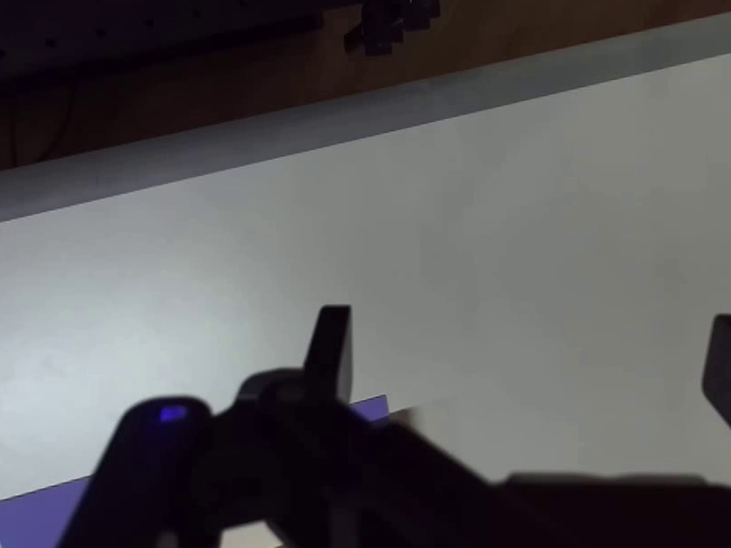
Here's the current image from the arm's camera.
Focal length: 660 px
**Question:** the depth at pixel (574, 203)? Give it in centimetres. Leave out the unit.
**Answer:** 58.2

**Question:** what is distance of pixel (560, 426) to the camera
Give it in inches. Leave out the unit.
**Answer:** 25.1

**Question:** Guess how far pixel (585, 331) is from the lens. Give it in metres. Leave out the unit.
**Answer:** 0.616

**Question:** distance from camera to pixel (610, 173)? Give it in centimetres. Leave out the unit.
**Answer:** 58.3

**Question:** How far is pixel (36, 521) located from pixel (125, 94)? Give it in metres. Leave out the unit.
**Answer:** 0.807

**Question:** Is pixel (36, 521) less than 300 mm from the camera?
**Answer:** no

